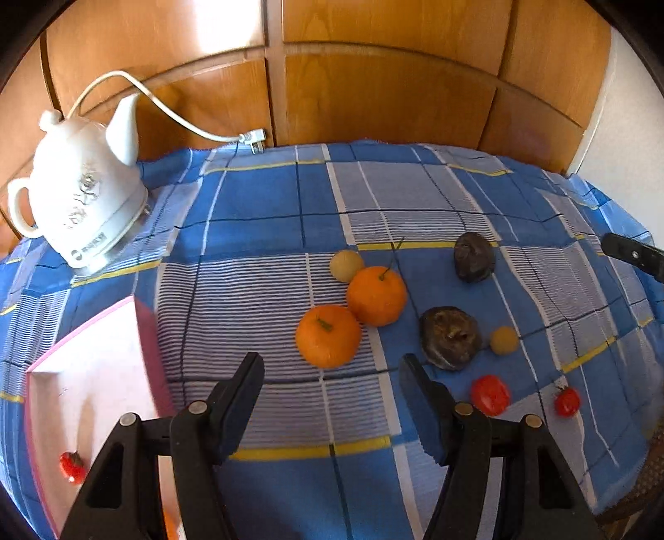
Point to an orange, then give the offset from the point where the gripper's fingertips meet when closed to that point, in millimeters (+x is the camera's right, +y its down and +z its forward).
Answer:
[329,335], offset (0, -9, 9)

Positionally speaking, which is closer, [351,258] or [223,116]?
[351,258]

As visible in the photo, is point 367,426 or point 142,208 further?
point 142,208

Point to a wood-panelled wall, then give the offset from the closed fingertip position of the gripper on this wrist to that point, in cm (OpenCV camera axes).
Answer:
[373, 83], offset (6.5, -33.9, 15.1)

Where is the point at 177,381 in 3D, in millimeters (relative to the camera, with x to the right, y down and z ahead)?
(-102, 62, 141)

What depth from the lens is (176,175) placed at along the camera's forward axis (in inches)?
11.63

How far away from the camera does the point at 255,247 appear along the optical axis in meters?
0.21

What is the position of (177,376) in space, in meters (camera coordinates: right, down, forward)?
(-0.103, 0.059, 0.143)

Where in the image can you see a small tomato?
(72,466)

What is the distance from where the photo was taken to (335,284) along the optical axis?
7.79 inches

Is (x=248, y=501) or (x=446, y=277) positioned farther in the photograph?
(x=446, y=277)

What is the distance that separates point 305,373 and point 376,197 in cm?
19.7

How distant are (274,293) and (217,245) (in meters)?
0.08

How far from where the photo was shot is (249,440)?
0.12 m

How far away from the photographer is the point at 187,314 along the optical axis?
17.2 centimetres

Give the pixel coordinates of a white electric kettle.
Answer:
[85,200]

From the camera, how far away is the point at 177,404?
13.3cm

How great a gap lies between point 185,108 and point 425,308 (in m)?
0.41

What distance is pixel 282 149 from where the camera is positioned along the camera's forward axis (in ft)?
1.07

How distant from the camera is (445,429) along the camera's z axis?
0.212 feet

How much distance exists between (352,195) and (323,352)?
0.19 metres

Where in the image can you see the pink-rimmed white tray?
[103,374]
